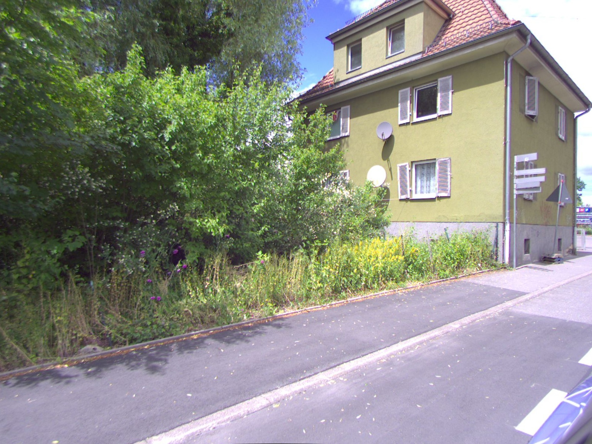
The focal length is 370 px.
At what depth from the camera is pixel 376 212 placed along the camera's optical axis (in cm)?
1199

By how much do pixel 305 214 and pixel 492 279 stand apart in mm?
5073

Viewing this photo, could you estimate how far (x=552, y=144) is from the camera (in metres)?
14.9

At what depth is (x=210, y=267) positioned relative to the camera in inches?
219

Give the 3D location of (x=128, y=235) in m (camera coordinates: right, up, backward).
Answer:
(-2.47, -0.19, -5.29)

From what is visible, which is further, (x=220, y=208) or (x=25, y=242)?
(x=220, y=208)

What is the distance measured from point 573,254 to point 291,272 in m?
16.3

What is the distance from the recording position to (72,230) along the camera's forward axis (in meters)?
5.35

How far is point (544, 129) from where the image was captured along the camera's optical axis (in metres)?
14.1

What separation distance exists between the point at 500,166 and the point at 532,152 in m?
0.87

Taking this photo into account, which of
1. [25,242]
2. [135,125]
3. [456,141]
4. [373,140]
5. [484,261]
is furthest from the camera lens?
[373,140]

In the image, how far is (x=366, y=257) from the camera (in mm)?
7696

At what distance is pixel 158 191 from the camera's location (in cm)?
605

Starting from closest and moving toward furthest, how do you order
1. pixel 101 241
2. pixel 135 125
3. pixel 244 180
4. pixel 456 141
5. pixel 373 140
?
pixel 135 125 < pixel 101 241 < pixel 244 180 < pixel 456 141 < pixel 373 140

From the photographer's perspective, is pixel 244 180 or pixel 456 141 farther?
pixel 456 141

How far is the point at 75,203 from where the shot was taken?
5.69 metres

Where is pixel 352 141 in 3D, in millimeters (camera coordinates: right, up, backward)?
(2391, 3355, -15915)

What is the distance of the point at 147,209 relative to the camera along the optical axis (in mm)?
6156

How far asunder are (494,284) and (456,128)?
600 cm

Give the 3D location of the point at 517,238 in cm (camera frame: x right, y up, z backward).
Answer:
(708, -50, -1215)

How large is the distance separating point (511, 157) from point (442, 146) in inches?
83.6

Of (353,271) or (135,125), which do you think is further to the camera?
(353,271)

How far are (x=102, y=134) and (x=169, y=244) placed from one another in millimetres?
2037
